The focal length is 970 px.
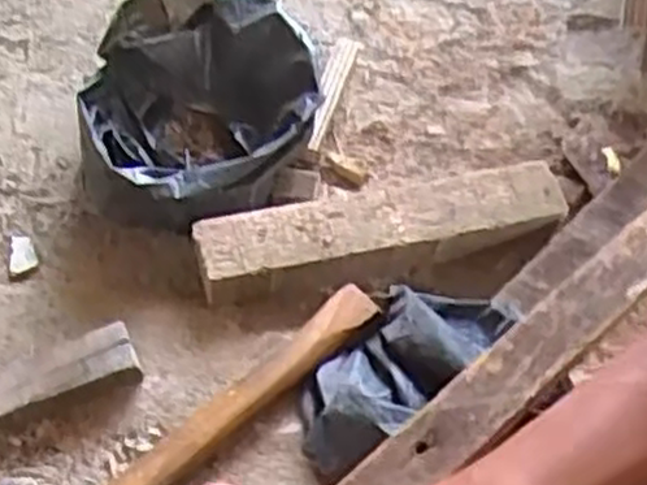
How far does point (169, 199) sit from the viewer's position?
1.999 feet

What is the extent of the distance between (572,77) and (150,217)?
351 millimetres

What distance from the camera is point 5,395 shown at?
1.832 feet

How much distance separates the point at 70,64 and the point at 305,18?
0.194 m

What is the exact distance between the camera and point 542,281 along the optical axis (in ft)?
1.979

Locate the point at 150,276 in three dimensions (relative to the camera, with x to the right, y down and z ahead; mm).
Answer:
(-117, 23, 649)

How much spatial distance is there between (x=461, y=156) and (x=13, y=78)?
356 millimetres

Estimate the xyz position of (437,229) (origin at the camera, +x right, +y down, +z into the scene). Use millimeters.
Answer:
(72, -8, 625)

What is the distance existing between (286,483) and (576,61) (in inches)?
16.44

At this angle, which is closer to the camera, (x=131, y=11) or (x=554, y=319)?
(x=554, y=319)

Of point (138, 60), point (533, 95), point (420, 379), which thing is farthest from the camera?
point (533, 95)

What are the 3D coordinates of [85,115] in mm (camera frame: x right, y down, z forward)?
(-158, -85, 636)

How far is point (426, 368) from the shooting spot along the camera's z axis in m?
0.529

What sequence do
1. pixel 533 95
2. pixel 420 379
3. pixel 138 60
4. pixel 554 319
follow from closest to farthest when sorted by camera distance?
pixel 554 319 → pixel 420 379 → pixel 138 60 → pixel 533 95

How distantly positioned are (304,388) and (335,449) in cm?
10.2

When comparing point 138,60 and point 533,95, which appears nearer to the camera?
point 138,60

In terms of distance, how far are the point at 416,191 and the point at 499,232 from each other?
0.192 feet

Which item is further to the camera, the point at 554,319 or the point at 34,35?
the point at 34,35

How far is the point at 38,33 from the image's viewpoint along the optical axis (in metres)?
0.790

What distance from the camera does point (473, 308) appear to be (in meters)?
0.562

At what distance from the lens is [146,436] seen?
57.0cm

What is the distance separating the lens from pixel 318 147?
2.314 ft

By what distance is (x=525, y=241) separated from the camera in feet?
2.137
